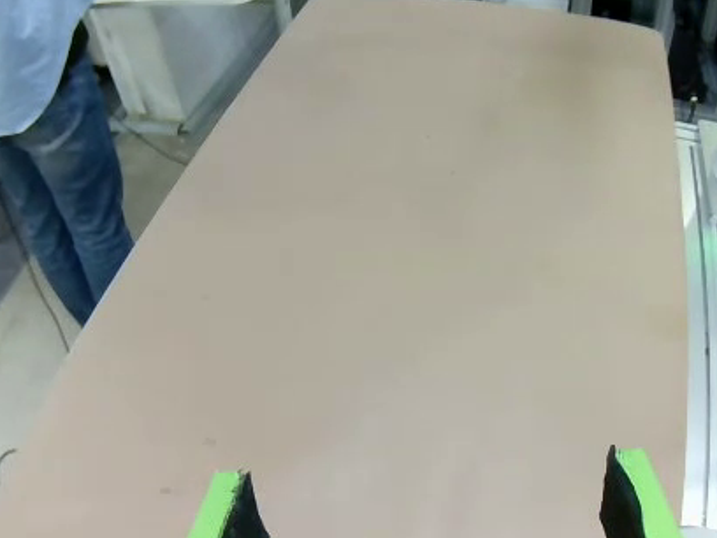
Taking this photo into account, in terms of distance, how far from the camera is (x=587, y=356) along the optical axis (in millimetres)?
558

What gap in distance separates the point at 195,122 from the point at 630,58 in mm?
1848

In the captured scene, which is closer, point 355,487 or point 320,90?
point 355,487

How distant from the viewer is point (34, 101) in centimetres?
97.4

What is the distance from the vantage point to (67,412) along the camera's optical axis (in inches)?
22.19

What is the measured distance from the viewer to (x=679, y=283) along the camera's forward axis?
23.66 inches

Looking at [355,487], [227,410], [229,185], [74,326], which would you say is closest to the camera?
[355,487]

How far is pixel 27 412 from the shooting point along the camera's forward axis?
157.5 centimetres

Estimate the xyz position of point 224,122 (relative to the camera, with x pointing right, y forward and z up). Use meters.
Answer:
(-0.181, 0.835, 0.199)

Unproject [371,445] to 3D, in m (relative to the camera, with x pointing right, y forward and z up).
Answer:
(0.011, 0.521, -0.148)

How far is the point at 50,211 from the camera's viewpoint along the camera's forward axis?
131.4 cm

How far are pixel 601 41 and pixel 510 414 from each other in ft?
2.184

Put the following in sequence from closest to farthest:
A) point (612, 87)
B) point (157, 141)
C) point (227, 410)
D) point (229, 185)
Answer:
point (227, 410) < point (229, 185) < point (612, 87) < point (157, 141)

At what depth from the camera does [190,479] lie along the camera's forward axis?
51.3 centimetres

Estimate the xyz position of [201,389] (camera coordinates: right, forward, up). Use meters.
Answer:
(-0.146, 0.571, -0.111)

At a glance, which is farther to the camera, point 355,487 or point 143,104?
point 143,104

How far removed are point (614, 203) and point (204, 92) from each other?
2.063 metres

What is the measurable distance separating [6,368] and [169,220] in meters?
1.310

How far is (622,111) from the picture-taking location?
790 mm

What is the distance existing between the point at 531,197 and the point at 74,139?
2.708 ft

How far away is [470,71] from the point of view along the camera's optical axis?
0.868 meters

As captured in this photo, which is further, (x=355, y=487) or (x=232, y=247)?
(x=232, y=247)

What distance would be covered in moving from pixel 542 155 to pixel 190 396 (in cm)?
48.6
